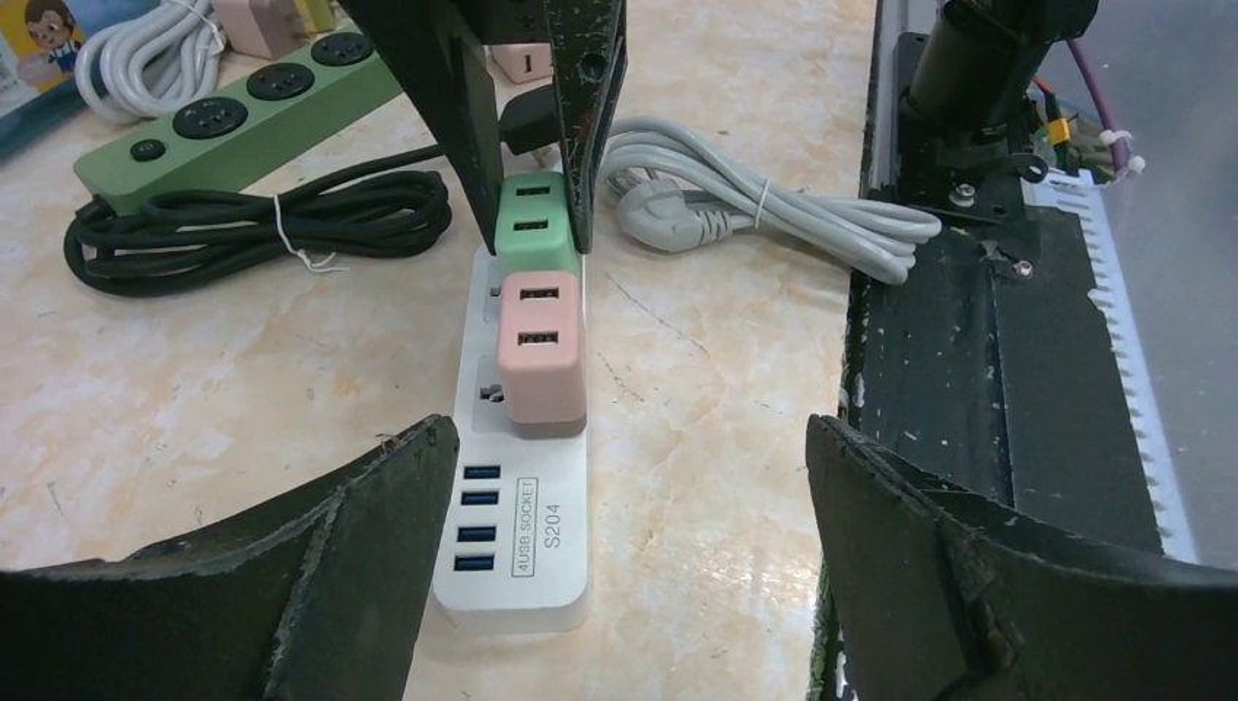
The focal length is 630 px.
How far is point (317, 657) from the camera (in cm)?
8.3
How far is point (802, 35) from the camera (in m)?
0.47
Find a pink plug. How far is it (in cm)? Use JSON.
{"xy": [543, 313], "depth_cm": 19.9}
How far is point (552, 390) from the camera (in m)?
0.20
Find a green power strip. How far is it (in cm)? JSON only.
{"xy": [238, 132], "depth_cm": 33.1}
